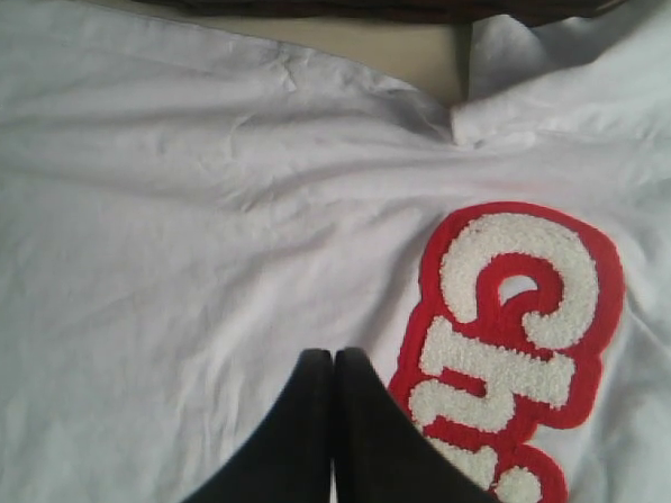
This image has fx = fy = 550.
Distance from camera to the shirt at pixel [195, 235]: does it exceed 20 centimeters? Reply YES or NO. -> YES
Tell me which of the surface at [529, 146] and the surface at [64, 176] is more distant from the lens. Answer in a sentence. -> Between the surface at [529, 146] and the surface at [64, 176], the one lying at greater depth is the surface at [64, 176].
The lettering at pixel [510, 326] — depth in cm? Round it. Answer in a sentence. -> The camera depth at the lettering at pixel [510, 326] is 27 centimeters.
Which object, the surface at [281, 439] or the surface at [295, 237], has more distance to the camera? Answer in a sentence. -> For the surface at [281, 439] versus the surface at [295, 237], the deeper object is the surface at [295, 237].
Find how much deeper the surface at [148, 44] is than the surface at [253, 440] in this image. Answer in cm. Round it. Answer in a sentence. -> Along the optical axis, the surface at [148, 44] is offset behind the surface at [253, 440] by 25 centimeters.
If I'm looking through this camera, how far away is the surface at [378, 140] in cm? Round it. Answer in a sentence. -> The z-distance from the camera to the surface at [378, 140] is 29 centimeters.
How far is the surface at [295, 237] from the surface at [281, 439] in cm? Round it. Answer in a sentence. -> The straight-line distance between the surface at [295, 237] and the surface at [281, 439] is 22 centimeters.
